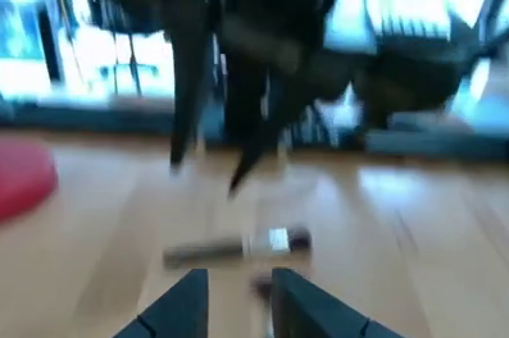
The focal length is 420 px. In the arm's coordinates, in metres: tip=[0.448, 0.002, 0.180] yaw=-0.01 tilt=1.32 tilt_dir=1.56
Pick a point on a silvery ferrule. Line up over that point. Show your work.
Silvery ferrule: at (259, 243)
Spot straight below the gripper: below the picture
Offset right in the picture ≈ 0.047 m
Offset up in the picture ≈ 0.239 m
Picture right, in the arm's axes = (cos(yaw), sin(yaw)) = (cos(-0.01), sin(-0.01)) = (1.000, -0.010)
Picture up, in the arm's axes = (-sin(yaw), cos(yaw)) = (0.010, 1.000)
Move = offset right · picture right + offset up · picture up = 0.047 · (1.000, -0.010) + 0.239 · (0.010, 1.000) = (0.049, 0.239) m
Target = tip + move = (0.448, 0.002) + (0.049, 0.239) = (0.497, 0.241) m
Distance to move = √(0.049² + 0.239²) = 0.244 m
Lined up to begin with (within 0.02 m)? 0.244 ≥ 0.02, so no
